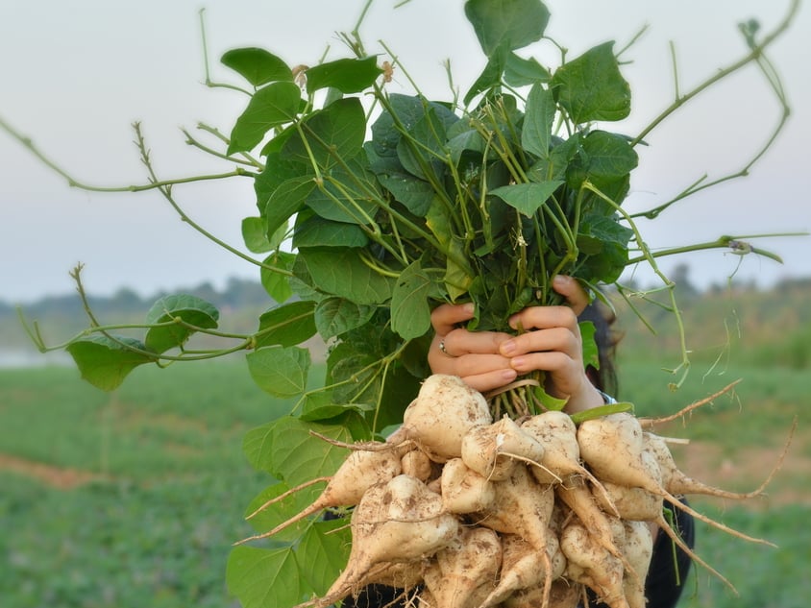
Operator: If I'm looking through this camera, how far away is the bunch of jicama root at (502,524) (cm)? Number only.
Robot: 123.1
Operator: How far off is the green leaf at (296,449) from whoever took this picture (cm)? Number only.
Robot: 133.0
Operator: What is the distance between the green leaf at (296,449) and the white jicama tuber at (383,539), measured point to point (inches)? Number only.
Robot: 7.6
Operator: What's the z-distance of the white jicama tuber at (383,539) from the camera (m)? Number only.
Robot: 1.187
